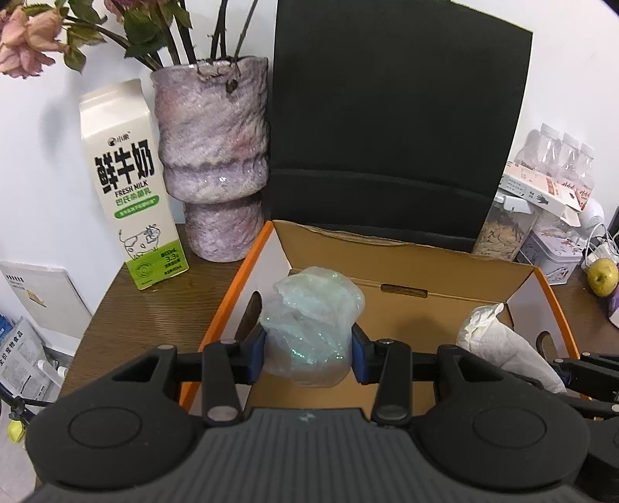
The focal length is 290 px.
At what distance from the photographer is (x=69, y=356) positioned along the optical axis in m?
0.801

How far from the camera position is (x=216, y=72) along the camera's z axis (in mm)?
203

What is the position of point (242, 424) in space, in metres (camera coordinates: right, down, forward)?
(-0.014, 0.037, 0.055)

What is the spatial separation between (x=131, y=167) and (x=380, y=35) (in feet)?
0.853

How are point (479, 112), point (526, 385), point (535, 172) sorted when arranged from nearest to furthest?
point (526, 385), point (479, 112), point (535, 172)

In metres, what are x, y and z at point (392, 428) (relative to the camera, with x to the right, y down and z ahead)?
(0.019, 0.039, 0.055)

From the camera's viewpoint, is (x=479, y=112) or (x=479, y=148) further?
(x=479, y=148)

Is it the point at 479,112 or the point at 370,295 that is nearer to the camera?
the point at 479,112

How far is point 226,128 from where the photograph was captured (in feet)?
0.791

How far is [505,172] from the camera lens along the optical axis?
286 mm

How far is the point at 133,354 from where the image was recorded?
0.242m

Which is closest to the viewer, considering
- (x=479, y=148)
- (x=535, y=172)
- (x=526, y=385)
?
(x=526, y=385)

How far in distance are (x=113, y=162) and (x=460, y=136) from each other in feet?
1.101

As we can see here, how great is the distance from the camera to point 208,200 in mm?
278

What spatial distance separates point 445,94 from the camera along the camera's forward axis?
0.712 ft

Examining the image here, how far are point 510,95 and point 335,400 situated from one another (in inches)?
13.09

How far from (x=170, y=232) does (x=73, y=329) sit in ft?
2.522

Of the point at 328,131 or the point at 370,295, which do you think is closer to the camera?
the point at 328,131

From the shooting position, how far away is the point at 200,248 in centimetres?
34.3

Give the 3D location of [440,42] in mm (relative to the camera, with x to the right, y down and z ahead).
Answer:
(119, -195, 186)

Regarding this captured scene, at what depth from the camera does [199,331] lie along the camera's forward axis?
0.899 feet

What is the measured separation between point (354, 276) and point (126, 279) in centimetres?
28.8

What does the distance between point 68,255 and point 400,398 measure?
72.4 cm
